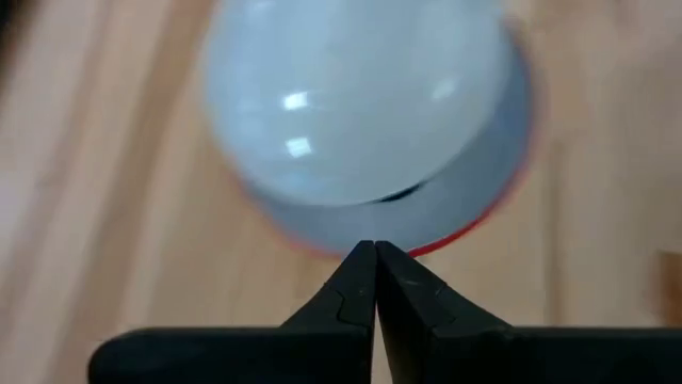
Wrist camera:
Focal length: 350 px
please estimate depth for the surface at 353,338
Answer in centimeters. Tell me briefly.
Approximately 3.4 cm.
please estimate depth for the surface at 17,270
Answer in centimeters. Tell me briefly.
Approximately 21.7 cm.
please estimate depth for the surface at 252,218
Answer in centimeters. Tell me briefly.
Approximately 24.2 cm.
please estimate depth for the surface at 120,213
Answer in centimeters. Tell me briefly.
Approximately 23.2 cm.
